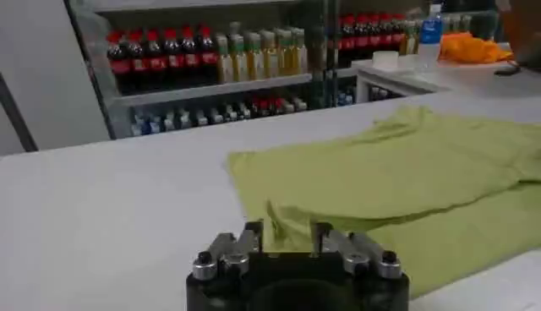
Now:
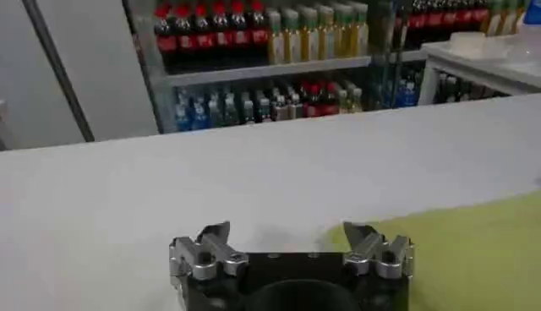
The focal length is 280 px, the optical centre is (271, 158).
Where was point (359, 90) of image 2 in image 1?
[304, 104]
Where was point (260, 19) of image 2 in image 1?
[209, 42]
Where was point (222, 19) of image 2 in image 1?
[173, 44]
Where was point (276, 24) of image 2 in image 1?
[224, 48]
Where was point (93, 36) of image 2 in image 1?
[43, 62]
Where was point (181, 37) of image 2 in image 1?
[134, 60]
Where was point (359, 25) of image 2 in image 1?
[299, 47]
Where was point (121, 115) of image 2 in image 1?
[75, 139]
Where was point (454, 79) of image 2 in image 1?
[385, 92]
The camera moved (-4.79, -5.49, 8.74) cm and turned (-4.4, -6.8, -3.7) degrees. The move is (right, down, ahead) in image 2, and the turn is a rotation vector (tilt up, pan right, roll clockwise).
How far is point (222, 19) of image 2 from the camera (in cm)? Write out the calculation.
Same point in image 1: (173, 44)
Lens distortion: small
With the camera's turn undone = (173, 44) rotated by (4.4, 6.8, 3.7) degrees = (214, 17)
Disparity in x = 214 − 222 = -8 px, too small to triangulate
Depth ≈ 107.5 cm
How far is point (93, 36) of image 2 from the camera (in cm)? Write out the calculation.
Same point in image 1: (43, 62)
Lens distortion: small
With the camera's turn undone = (43, 62) rotated by (4.4, 6.8, 3.7) degrees = (95, 33)
Disparity in y = 33 − 36 = -3 px, too small to triangulate
Depth ≈ 151.4 cm
